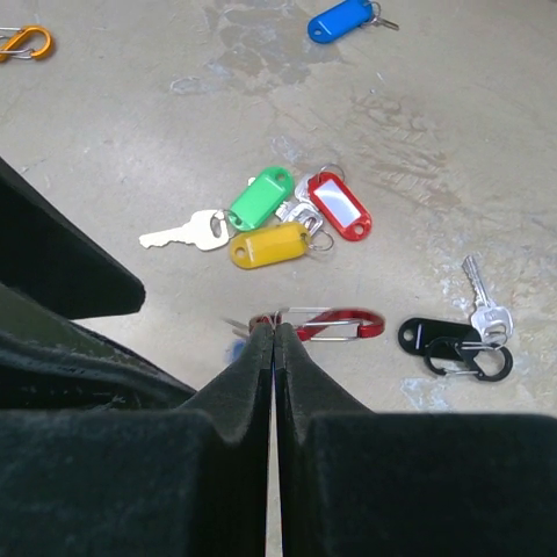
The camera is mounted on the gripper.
If a sheet slid horizontally across the camera's lens and covered the blue tag at column 340, row 20 before the silver key at column 195, row 232, which side did it come in from, left or right?
(A) left
(B) right
B
After img = np.flipud(img), which side of the silver key at column 195, row 232 is the red tag at column 330, row 194 on, right or left?
(A) right
(B) left
A
